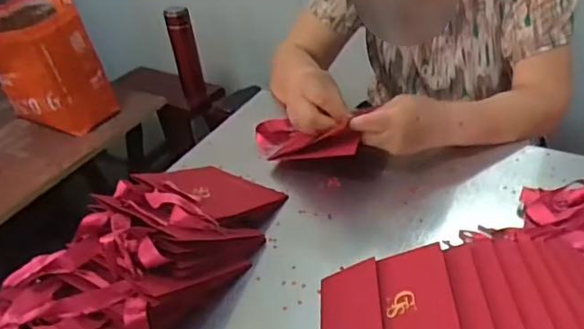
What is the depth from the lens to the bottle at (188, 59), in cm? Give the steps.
Edge pixels: (174, 6), (200, 111)
Real span across the view ≈ 29.8 cm
Apparent span = √((200 - 174)² + (111 - 6)²) = 108 px
Focal length ≈ 550 px
Distance from the camera = focal length · real span / apparent span = 550 · 29.8 / 108 = 151.8 cm
